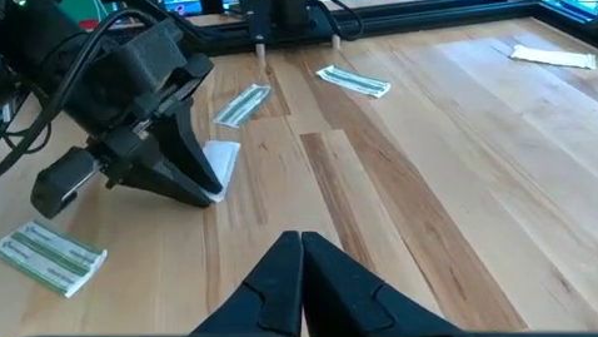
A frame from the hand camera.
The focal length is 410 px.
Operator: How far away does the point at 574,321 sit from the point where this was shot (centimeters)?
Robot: Around 24.8 centimeters.
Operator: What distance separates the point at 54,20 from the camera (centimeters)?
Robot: Close to 25.7 centimeters.
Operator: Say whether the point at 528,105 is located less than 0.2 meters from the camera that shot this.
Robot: Nope.
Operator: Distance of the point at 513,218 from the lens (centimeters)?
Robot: I'd estimate 31.5 centimeters.
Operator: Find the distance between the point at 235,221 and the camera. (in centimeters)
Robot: It's 31.7 centimeters away.
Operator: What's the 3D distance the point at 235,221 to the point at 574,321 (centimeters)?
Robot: Around 22.8 centimeters, point to point.
